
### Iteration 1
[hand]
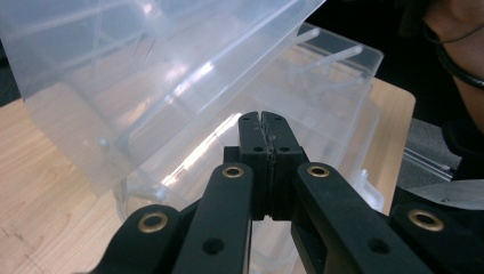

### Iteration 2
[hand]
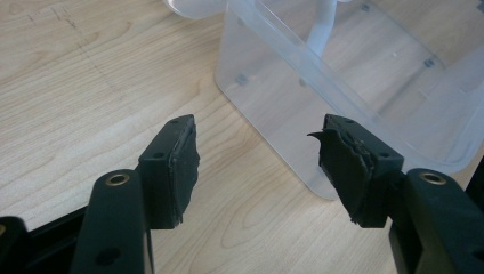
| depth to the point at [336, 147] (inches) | 3.7 |
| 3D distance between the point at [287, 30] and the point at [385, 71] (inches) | 9.1 |
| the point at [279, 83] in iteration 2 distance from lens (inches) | 6.9 |
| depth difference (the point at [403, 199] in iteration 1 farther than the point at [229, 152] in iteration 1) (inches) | 13.7 |
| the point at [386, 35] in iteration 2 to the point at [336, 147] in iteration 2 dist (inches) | 13.3 |
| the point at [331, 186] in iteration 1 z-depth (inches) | 2.8 |
